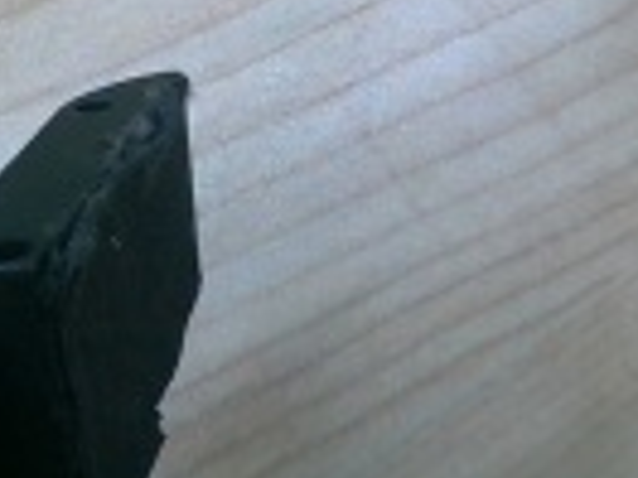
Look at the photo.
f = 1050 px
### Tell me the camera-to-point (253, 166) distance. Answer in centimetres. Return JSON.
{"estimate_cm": 13.0}

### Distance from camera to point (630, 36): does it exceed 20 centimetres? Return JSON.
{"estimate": false}

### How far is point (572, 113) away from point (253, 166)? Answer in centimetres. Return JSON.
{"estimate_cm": 4.1}

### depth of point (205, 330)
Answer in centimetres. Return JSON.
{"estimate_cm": 12.2}

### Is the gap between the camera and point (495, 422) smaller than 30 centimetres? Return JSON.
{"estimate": true}

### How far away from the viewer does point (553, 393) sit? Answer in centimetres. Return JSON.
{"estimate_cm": 11.9}

